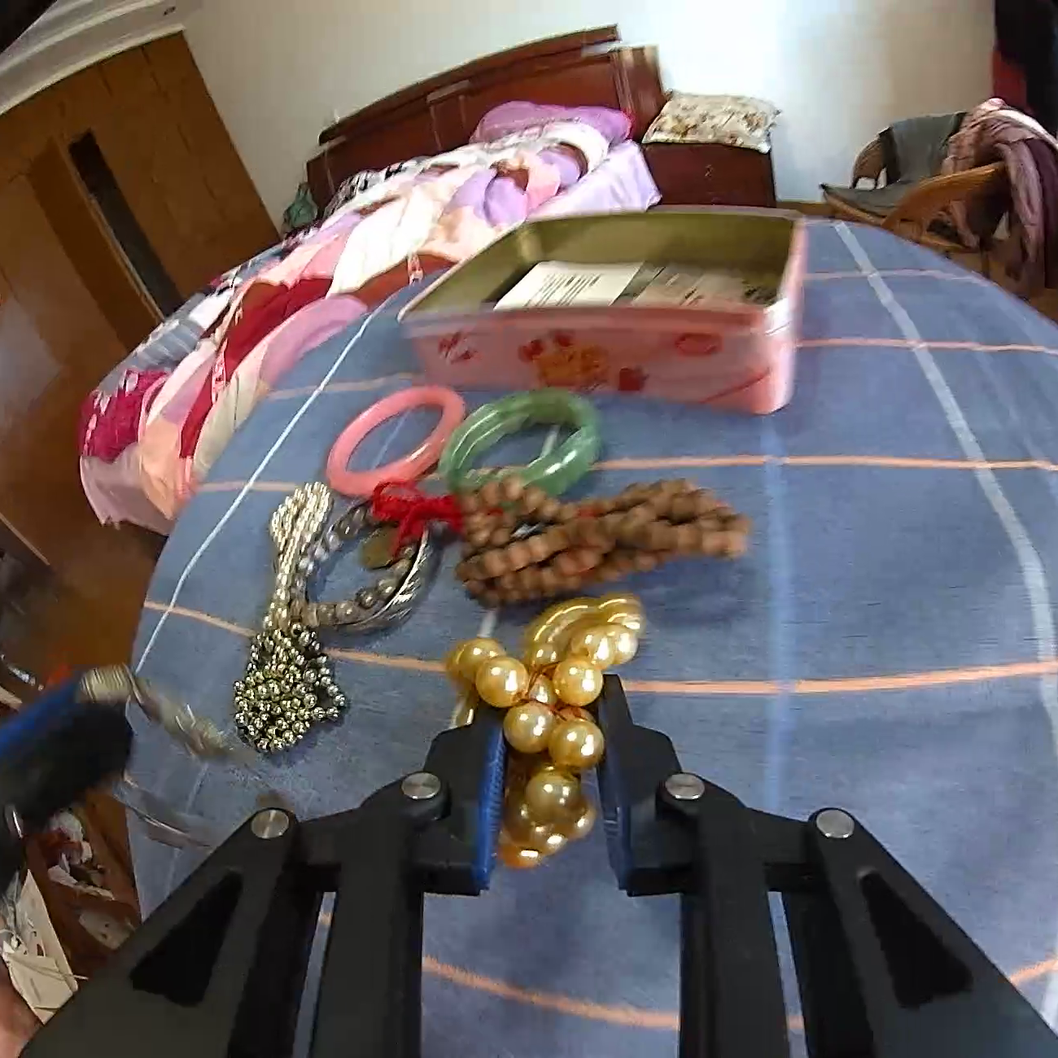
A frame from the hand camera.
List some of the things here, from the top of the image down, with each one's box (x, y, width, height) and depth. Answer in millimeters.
- bed: [79, 26, 585, 508], 1198 mm
- brown wooden nightstand: [643, 142, 133, 66], 1484 mm
- pink rectangular tin box: [400, 208, 407, 205], 169 mm
- white paper card: [495, 262, 146, 47], 307 mm
- pink bangle: [326, 386, 139, 110], 216 mm
- green jade bangle: [439, 388, 162, 108], 178 mm
- brown wooden bead bracelet: [457, 477, 293, 129], 149 mm
- silver bracelet: [290, 501, 149, 132], 171 mm

